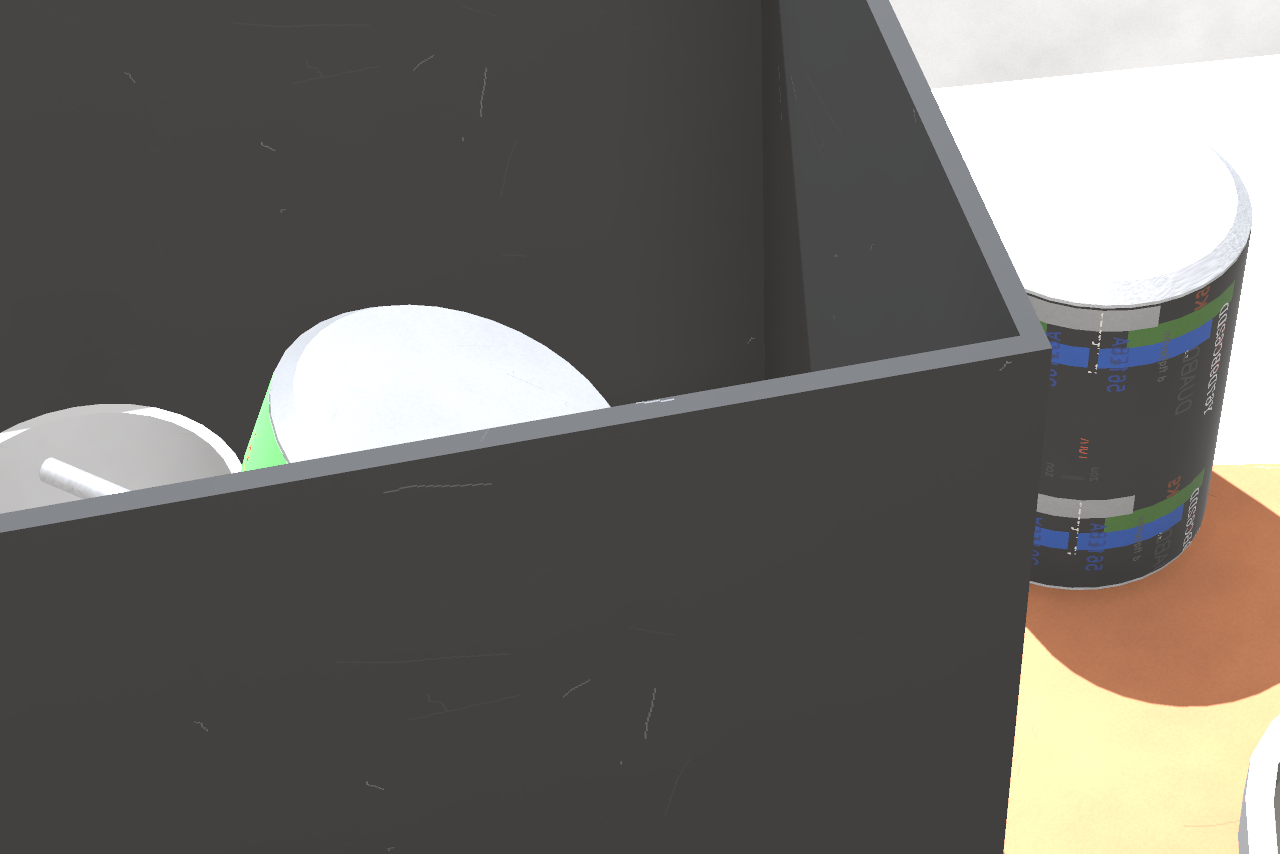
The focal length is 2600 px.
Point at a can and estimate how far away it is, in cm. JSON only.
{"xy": [1121, 327], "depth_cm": 62.2}
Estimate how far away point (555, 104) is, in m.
0.633
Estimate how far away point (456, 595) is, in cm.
45.5
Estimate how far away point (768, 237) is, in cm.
67.0
